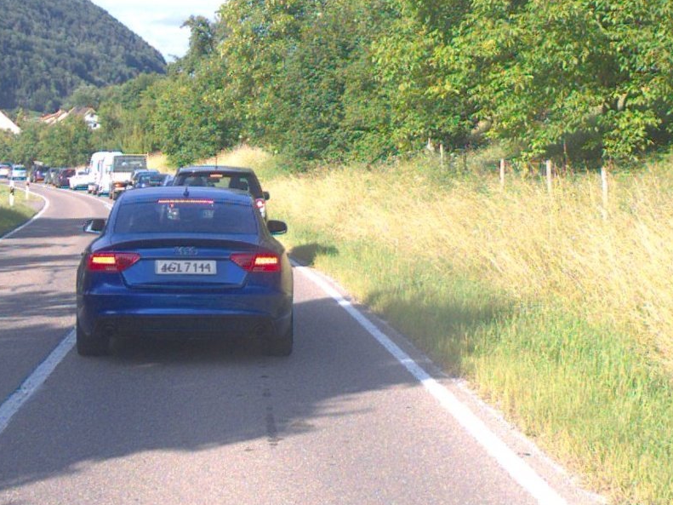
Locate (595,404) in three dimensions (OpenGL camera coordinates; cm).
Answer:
(162, -91, -874)

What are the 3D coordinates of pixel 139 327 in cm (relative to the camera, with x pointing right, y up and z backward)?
(-152, -55, -1066)

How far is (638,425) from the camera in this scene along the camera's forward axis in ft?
25.7

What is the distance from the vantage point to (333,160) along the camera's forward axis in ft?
177

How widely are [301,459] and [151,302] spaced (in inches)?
134

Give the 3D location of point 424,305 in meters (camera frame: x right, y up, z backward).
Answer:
(0.87, -0.50, -13.78)

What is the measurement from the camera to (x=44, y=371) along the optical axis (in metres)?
10.6

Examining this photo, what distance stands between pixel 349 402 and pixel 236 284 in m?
1.79

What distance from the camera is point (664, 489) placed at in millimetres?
6518

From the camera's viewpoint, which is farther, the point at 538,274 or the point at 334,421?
the point at 538,274

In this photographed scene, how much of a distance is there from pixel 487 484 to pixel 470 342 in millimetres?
4783

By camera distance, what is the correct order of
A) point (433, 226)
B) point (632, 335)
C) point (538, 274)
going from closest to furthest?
point (632, 335), point (538, 274), point (433, 226)

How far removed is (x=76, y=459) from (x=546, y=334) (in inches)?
204

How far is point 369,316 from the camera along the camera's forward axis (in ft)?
49.8

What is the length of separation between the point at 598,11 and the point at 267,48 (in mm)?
33382

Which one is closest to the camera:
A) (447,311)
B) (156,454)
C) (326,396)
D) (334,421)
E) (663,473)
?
(663,473)

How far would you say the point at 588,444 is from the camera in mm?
7756

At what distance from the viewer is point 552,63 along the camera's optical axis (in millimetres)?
27670

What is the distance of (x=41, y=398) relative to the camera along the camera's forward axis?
933 cm

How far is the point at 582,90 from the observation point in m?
27.4

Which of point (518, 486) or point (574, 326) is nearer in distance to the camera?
point (518, 486)

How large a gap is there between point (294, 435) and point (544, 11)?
767 inches

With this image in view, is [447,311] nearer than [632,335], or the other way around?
[632,335]
